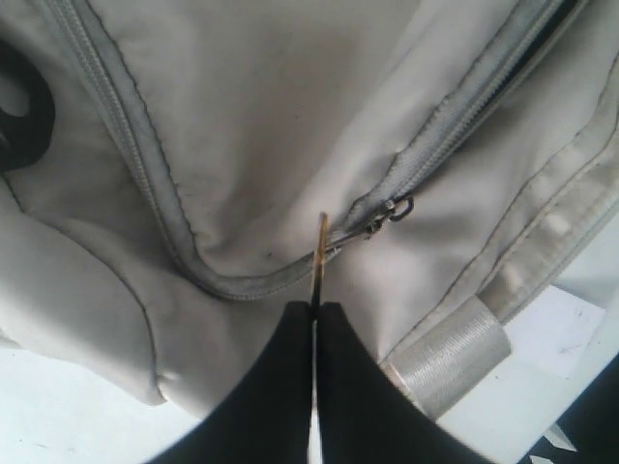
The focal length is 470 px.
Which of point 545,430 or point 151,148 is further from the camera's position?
point 545,430

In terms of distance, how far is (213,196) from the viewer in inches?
6.96

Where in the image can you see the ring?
[320,253]

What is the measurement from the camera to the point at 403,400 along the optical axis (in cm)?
7.6

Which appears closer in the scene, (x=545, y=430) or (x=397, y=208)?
(x=397, y=208)

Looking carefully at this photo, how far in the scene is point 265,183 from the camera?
0.190m

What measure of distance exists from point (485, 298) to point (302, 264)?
0.064 metres

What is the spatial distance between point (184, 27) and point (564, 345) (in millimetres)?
271

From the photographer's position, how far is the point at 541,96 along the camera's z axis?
169 millimetres

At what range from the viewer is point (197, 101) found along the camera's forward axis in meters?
0.172

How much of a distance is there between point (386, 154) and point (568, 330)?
0.200 m

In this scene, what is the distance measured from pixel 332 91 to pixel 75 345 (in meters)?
0.129

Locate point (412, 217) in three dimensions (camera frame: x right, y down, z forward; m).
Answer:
(0.038, 0.003, 0.172)

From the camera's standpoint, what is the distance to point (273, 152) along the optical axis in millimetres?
191

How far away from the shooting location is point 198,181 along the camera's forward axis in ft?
0.572

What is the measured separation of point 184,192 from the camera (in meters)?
0.173

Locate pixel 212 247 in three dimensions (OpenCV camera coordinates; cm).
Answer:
(-3.5, 1.4, 17.5)

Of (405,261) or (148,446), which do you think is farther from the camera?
(148,446)
